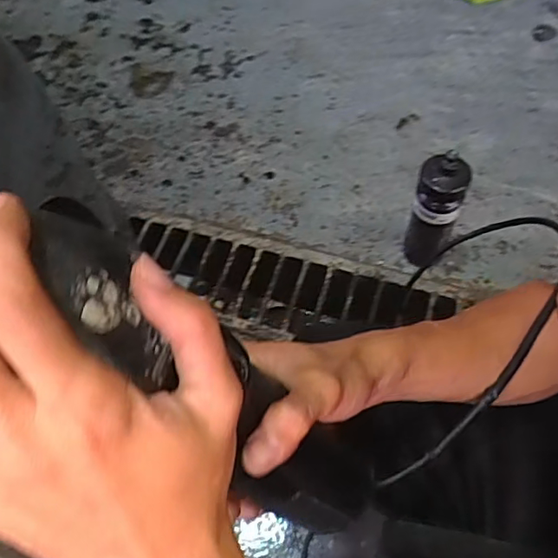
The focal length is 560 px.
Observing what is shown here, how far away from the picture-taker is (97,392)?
18.0 cm

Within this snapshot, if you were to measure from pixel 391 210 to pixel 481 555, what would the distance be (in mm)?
828

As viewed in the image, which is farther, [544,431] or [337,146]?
[337,146]

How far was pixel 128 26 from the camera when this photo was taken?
1.516m

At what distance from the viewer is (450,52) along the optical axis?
54.99 inches

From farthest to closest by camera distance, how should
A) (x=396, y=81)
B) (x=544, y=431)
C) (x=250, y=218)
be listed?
(x=396, y=81) > (x=250, y=218) > (x=544, y=431)

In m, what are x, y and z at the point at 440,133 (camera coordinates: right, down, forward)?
(0.367, -0.330, 1.266)

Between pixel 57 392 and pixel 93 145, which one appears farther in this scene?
pixel 93 145

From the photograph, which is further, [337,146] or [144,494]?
[337,146]

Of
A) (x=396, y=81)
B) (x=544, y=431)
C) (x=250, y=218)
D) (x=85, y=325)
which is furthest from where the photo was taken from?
(x=396, y=81)

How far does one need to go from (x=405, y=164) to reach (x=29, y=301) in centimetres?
114.6

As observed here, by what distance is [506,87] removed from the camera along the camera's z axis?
132.5 centimetres

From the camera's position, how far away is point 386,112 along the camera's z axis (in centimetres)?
131.3

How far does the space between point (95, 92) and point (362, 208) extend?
0.744 meters

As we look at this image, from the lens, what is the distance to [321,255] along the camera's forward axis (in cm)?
112.4

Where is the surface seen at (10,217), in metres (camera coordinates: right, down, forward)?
(-0.089, -0.020, 0.184)

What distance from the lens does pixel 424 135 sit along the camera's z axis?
127.3cm

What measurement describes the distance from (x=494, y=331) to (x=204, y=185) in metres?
0.898

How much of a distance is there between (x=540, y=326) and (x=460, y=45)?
1.182 m

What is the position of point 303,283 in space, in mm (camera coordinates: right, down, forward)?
(50, 10, 1127)

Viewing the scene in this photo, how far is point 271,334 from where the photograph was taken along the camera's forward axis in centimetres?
104.8

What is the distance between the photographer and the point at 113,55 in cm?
146.9

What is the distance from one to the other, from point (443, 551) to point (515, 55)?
1.301 m
